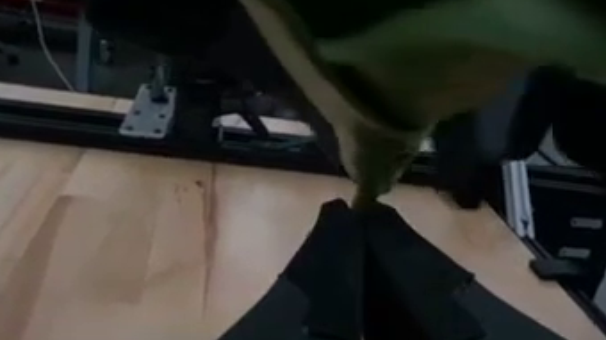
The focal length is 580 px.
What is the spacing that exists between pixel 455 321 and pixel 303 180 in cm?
60.9

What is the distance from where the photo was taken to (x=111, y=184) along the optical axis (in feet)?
1.907

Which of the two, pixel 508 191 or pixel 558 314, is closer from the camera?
pixel 558 314

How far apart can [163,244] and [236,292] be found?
87 millimetres

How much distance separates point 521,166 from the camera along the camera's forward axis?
66.2 centimetres

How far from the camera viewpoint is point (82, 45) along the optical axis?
273.8cm

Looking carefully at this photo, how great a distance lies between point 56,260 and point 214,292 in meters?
0.125

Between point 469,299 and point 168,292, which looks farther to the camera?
point 168,292

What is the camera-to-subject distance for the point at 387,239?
88mm

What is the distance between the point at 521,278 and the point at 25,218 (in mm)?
451

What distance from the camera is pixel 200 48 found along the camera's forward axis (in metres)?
0.175

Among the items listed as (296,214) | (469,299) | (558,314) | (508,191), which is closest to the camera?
(469,299)

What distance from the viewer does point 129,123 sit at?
2.194 feet

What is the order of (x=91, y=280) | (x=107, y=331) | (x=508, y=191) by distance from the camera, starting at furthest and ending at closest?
(x=508, y=191) → (x=91, y=280) → (x=107, y=331)

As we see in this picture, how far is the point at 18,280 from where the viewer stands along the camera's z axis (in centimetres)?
42.3

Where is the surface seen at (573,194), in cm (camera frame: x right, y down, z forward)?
(35.0, 3.2, 74.2)

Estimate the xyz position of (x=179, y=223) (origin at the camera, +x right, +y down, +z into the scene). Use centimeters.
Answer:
(-11.3, 4.8, 53.5)

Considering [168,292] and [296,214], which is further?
[296,214]

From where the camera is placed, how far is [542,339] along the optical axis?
0.200 ft

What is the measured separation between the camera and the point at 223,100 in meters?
0.697

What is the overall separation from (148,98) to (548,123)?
0.640 metres

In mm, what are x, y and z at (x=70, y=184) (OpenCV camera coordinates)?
(-226, 13, 566)

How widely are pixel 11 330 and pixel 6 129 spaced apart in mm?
323
